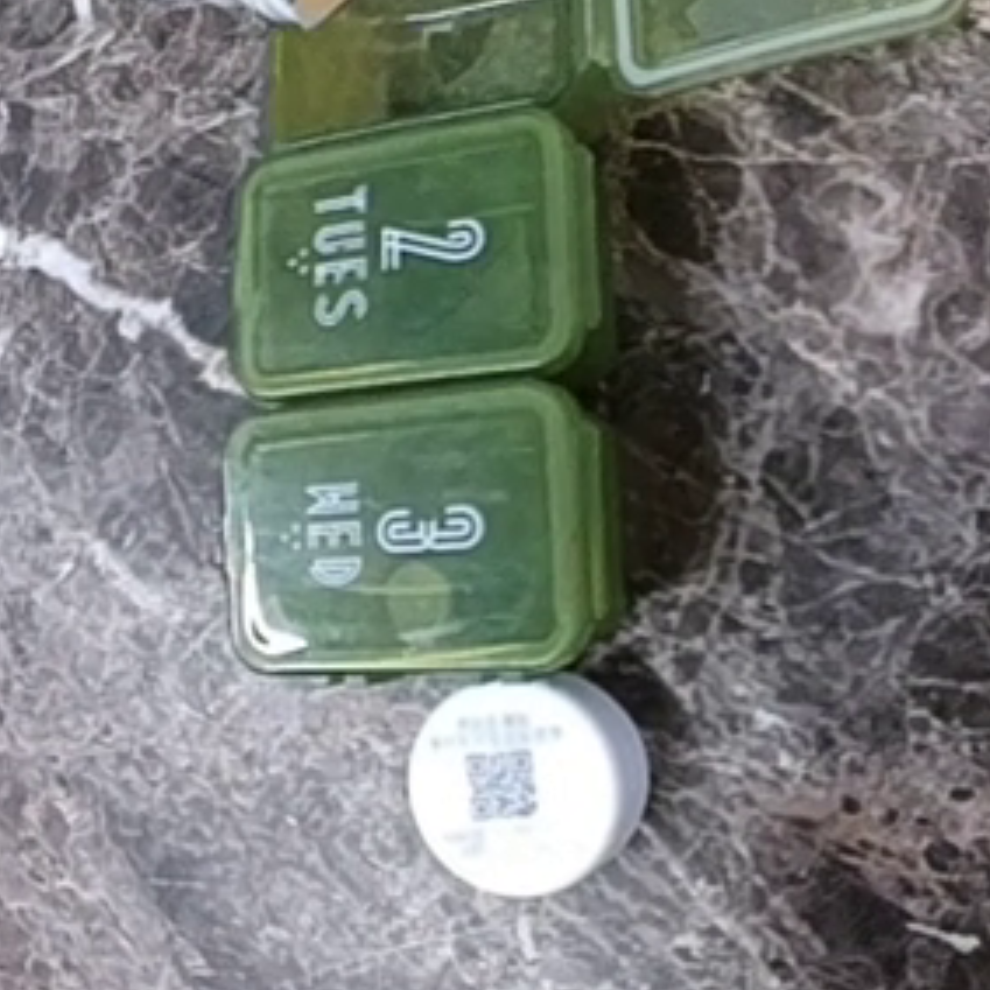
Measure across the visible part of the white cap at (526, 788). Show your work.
True span: about 2.7 cm
Opposite edges: (411, 788), (648, 788)
Apparent span = 648 - 411 = 237 px
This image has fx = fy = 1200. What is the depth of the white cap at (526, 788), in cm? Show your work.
Depth = focal length * true span / apparent span = 1200 * 2.7 / 237 = 13.7 cm
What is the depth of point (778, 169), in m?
0.139
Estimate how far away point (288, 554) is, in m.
0.121
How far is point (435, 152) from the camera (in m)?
0.122
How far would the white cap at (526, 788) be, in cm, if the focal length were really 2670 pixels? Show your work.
Depth = focal length * true span / apparent span = 2670 * 2.7 / 237 = 30.4 cm
